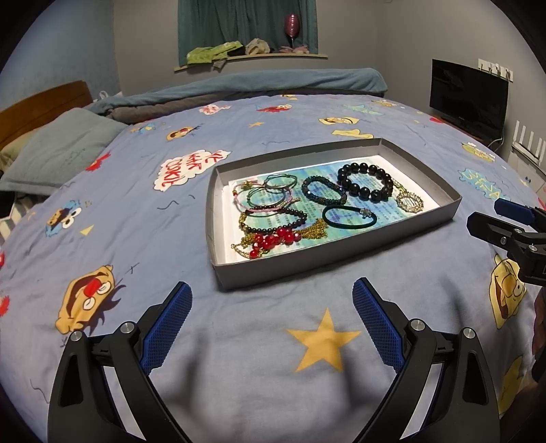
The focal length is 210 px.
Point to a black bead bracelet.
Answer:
(365,180)

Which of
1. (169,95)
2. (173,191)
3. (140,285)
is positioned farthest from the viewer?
(169,95)

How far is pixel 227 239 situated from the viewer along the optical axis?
221mm

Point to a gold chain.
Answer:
[273, 238]

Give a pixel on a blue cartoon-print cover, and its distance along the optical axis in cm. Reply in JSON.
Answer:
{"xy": [136, 238], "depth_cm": 23.0}

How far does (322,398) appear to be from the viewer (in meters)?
0.107

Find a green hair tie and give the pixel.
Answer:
(347,217)

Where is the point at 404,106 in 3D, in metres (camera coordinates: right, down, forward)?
(0.664, -0.603, 0.786)

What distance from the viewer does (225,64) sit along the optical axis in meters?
1.640

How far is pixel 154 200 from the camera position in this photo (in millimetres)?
291

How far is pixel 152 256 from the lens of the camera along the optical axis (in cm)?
20.7

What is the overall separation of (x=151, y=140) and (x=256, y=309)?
25.38 inches

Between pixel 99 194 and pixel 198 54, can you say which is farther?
pixel 198 54

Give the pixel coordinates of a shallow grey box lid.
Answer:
(454,201)

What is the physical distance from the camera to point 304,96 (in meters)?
0.896

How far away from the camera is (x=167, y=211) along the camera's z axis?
0.267 metres

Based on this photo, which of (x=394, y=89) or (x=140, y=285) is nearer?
(x=140, y=285)

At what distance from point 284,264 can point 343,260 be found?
0.057m

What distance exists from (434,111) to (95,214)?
2061 millimetres

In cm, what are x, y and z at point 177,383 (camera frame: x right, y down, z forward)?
(-6.9, 11.4, 10.8)

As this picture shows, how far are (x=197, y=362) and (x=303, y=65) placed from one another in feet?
8.127

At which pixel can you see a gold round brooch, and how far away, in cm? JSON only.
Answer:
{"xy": [411, 201], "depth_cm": 23.3}

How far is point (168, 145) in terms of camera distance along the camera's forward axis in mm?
495
